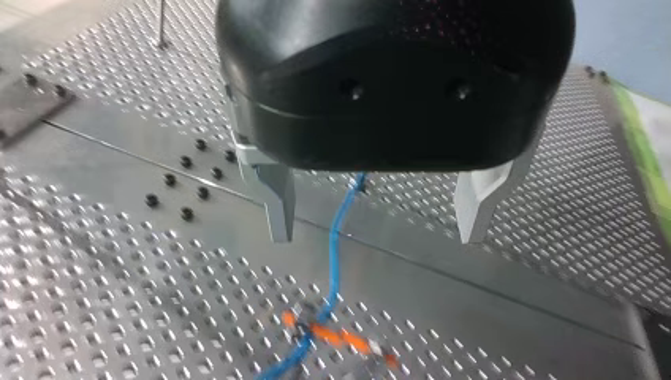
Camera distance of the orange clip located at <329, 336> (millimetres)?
about 353 mm
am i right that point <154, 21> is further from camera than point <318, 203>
yes
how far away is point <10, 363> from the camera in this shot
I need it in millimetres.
about 280 mm
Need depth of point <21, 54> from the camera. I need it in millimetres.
about 495 mm
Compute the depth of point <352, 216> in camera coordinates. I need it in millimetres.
about 458 mm
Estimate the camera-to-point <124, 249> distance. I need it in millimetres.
about 359 mm
